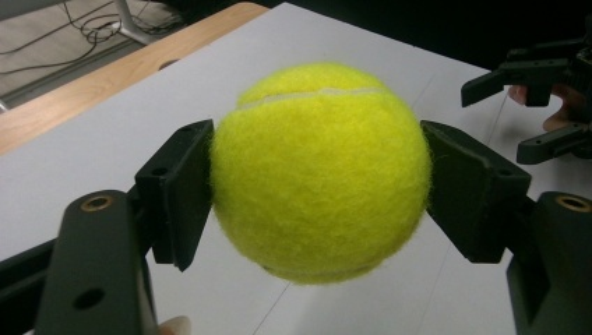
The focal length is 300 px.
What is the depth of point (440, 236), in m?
0.260
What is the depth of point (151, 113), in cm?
34.3
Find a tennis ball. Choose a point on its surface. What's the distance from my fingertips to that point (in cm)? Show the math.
Where the fingertips would meet: at (309, 154), depth ~ 10.8 cm
Tennis ball: at (319, 155), depth ~ 7.7 cm
Ahead = object depth - fingertip depth = 7.7 - 10.8 = -3.1 cm
Right of the fingertips ~ 0.1 cm
Down from the fingertips ~ 0.2 cm
Distance = sqrt(ahead**2 + right**2 + down**2) = sqrt((-3.1)**2 + 0.1**2 + 0.2**2) = 3.1 cm
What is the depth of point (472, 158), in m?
0.083
